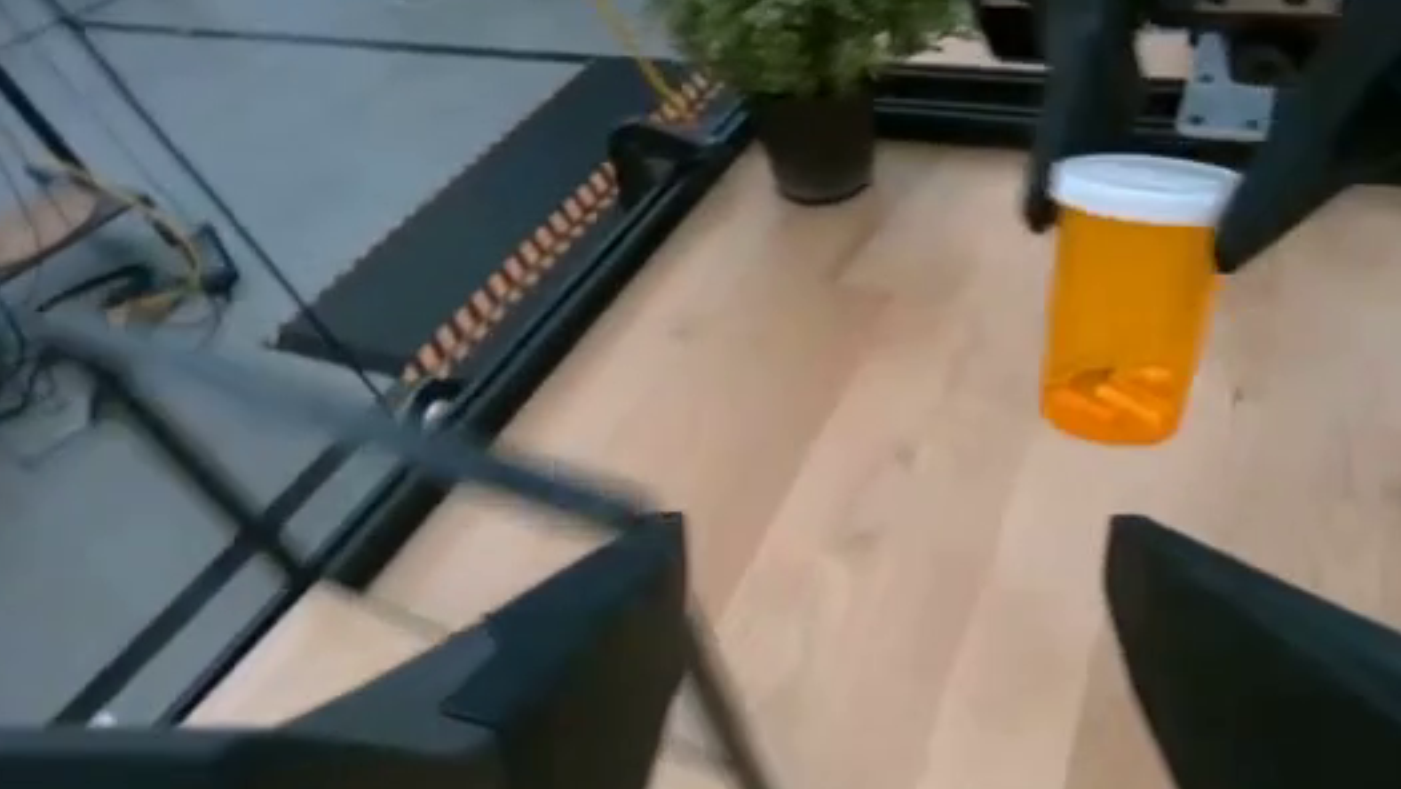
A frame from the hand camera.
(1) If an outpainting tool extended the scene outward past the orange bottle at (1125,299), away from the potted plant at (808,25), which border would grow, right or left?
Solution: Right
(2) Which side of the orange bottle at (1125,299), left or right as the camera sees it, would you poke so that it slides closer to the potted plant at (808,25)?
Solution: Right
